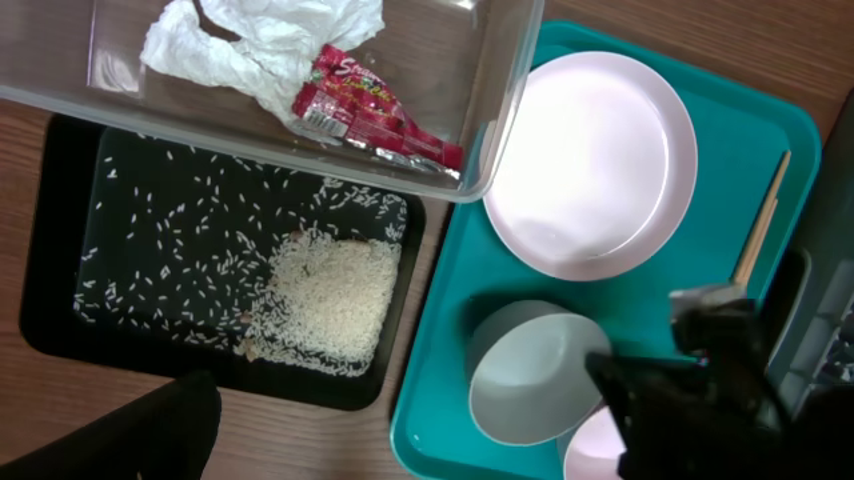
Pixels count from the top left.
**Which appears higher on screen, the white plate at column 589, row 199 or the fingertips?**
the white plate at column 589, row 199

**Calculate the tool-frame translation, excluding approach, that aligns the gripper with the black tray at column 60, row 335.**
0.296 metres to the left and 0.147 metres down

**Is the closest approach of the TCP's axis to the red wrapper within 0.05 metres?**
nope

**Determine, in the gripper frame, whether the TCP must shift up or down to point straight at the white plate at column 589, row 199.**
down

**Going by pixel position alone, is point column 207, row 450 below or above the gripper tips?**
below

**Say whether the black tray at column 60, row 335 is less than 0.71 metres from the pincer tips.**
yep

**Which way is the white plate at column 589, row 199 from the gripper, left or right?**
right

